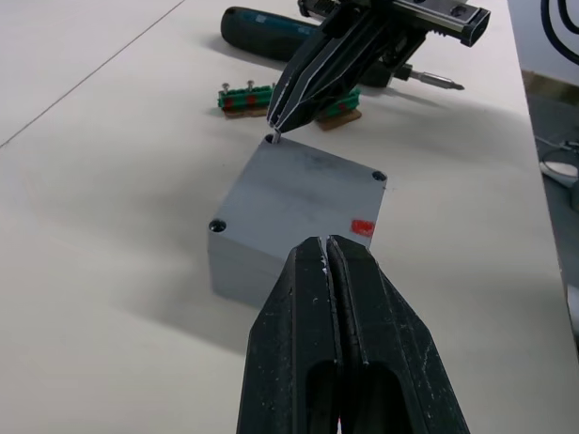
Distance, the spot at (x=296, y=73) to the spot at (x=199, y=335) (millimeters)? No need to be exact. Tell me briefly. approx 140 millimetres
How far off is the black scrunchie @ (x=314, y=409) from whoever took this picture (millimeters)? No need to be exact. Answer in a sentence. I don't see the black scrunchie anywhere in the frame.
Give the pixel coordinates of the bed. I can't answer that: there isn't a bed in the photo.
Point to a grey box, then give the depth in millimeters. (x=240, y=268), 172 millimetres
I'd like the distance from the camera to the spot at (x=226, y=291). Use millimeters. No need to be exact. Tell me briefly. Roughly 194 millimetres from the viewpoint.
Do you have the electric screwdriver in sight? yes
